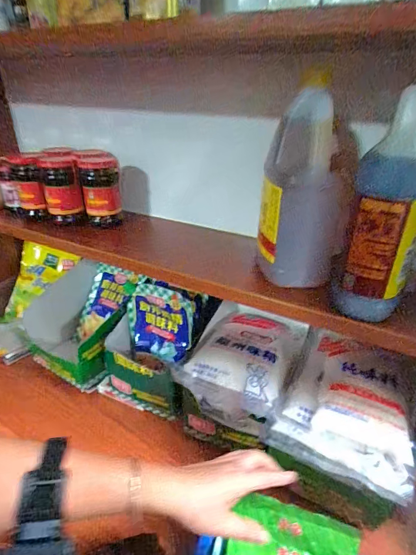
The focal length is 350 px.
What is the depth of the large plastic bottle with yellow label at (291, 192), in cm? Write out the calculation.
Opposite edges: (312, 71), (291, 288)
Actual size ≈ 24.6 cm
Apparent size = √((312 − 291)² + (288 − 71)²) = 218 px
Distance = focal length × actual size / apparent size = 350 × 24.6 / 218 = 39.5 cm
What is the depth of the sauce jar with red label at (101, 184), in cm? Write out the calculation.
Opposite edges: (95, 150), (105, 227)
Actual size ≈ 13.2 cm
Apparent size = √((105 − 95)² + (227 − 150)²) = 78 px
Distance = focal length × actual size / apparent size = 350 × 13.2 / 78 = 59.2 cm
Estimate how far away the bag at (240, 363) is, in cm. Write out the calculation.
Opposite edges: (261, 310), (212, 420)
Actual size ≈ 19.3 cm
Apparent size = √((261 − 212)² + (420 − 310)²) = 120 px
Distance = focal length × actual size / apparent size = 350 × 19.3 / 120 = 56.3 cm
